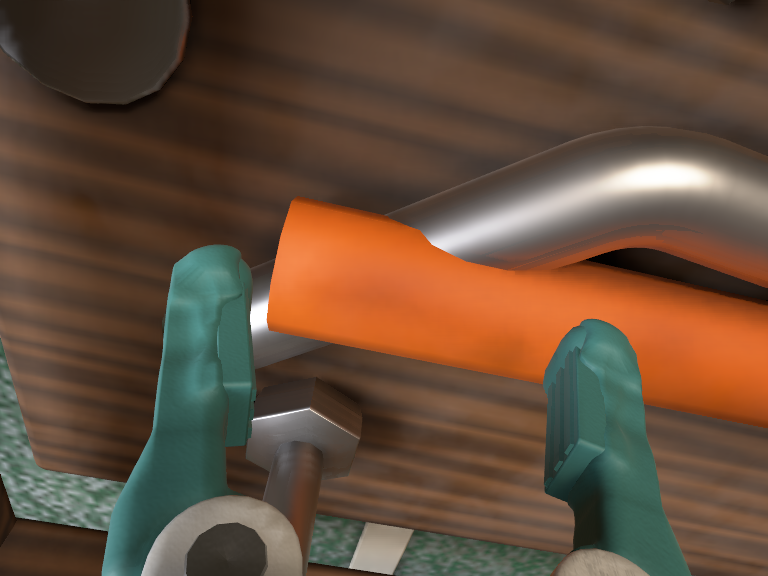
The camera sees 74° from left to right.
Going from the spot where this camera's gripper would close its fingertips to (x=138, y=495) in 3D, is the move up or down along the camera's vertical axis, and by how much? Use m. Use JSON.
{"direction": "down", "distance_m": 0.019}

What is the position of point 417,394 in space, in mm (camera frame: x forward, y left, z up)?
(232, -15, -49)

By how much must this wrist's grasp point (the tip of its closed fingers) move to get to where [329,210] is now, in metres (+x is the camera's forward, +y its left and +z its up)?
(0.028, 0.022, 0.030)

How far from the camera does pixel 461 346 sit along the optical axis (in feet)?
0.498

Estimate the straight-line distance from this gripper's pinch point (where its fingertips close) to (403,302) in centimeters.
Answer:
2.2

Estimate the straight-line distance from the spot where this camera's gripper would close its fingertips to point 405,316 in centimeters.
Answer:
2.3

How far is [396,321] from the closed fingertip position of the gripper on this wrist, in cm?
2.5

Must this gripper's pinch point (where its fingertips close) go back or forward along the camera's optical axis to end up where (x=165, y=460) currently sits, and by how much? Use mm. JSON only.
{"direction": "back", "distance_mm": 53}

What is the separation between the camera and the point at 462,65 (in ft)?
0.498

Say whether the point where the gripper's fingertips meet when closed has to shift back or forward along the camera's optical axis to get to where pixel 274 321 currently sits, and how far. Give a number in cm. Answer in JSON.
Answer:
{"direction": "forward", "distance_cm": 2.6}

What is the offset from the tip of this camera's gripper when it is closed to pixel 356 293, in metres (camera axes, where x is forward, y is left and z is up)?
(0.021, 0.013, 0.006)

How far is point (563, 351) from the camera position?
117mm

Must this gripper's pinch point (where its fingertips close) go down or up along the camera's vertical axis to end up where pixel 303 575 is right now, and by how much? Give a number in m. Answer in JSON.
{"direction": "down", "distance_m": 0.095}

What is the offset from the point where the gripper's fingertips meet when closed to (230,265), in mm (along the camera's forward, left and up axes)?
(-19, 37, 12)

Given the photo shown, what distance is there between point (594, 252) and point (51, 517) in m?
0.358

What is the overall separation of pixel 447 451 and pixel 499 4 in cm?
19.7

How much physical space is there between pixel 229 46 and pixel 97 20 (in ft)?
0.119

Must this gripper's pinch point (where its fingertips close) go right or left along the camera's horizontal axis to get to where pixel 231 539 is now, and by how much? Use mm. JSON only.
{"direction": "left", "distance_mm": 24}

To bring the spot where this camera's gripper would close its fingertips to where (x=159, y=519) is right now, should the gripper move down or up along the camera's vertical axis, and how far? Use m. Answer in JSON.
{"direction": "down", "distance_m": 0.022}

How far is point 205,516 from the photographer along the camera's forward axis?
0.207 feet
